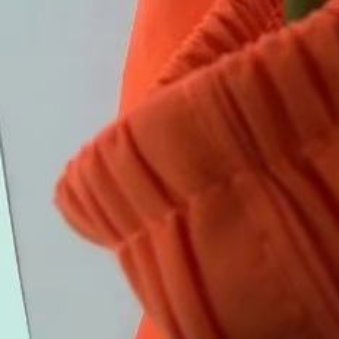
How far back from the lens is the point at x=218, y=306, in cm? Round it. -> 7 centimetres
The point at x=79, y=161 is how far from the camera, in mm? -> 75 millimetres
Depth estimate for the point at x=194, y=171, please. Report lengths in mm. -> 71 millimetres
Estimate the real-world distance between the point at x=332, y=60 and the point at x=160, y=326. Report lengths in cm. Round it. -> 4 centimetres
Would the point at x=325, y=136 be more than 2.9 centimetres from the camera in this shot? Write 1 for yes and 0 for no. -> 1
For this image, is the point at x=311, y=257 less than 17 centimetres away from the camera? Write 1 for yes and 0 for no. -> 1
